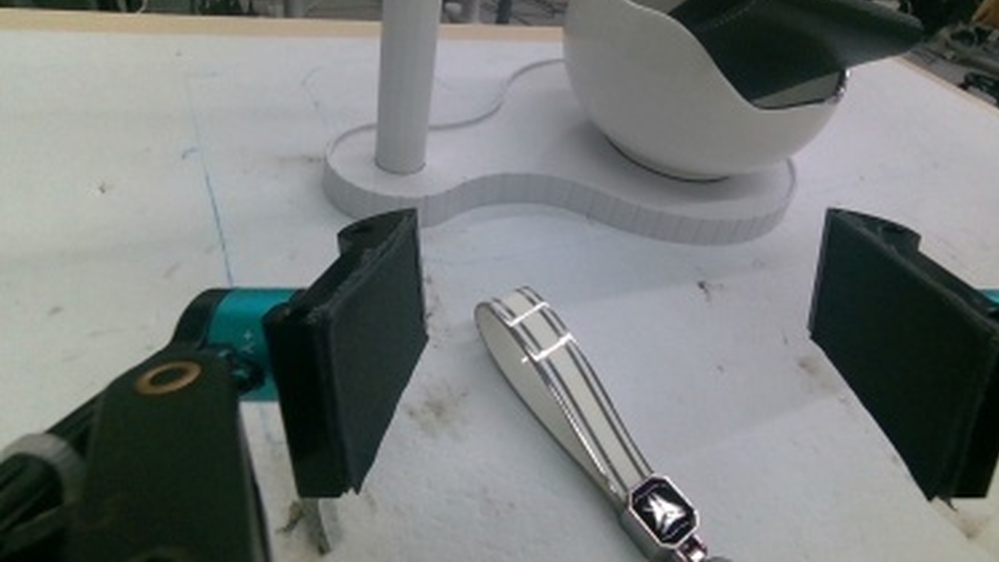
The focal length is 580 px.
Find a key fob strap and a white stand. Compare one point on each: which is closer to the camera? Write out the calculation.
Key fob strap: pixel (569, 367), depth ≈ 17.4 cm
White stand: pixel (563, 180), depth ≈ 26.3 cm
Comparison: 17.4 < 26.3
Answer: key fob strap
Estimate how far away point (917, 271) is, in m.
0.081
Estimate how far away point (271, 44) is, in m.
0.325
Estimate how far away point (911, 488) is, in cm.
19.3
